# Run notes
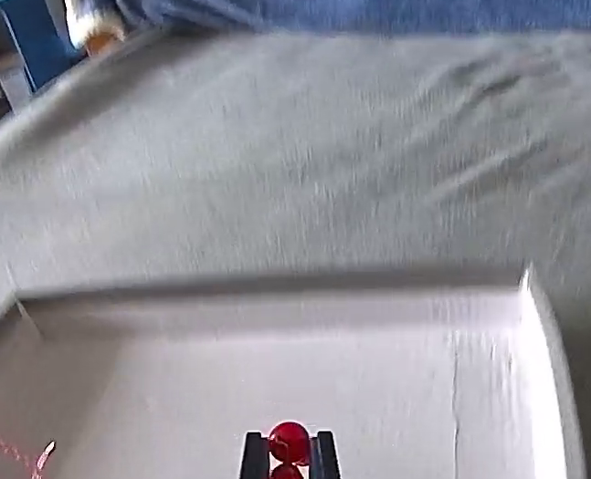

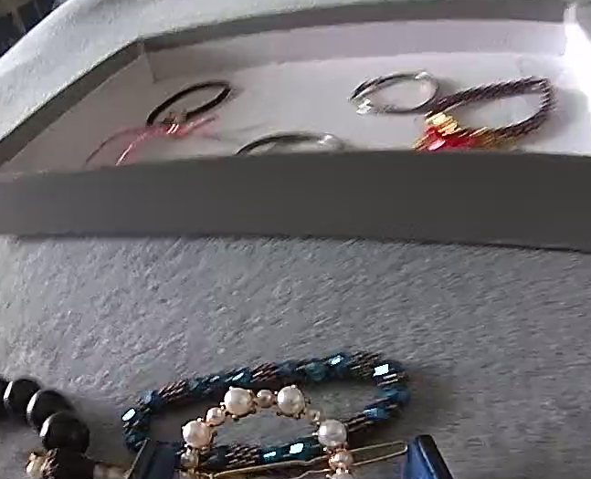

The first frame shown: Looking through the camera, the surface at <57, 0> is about 1783 mm away.
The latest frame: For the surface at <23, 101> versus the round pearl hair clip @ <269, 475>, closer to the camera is the round pearl hair clip @ <269, 475>.
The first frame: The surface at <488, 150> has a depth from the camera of 406 mm.
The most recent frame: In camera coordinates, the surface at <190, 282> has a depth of 198 mm.
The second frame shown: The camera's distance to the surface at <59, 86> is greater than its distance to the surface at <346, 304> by 283 mm.
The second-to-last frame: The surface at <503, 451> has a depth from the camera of 197 mm.
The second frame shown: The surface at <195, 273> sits 201 mm from the camera.
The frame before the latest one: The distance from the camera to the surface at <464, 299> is 245 mm.
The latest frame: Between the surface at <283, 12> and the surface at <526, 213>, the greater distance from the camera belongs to the surface at <283, 12>.
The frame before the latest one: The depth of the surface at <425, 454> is 205 mm.
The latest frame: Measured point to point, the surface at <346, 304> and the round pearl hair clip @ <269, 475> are 62 mm apart.
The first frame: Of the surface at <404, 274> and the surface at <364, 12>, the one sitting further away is the surface at <364, 12>.
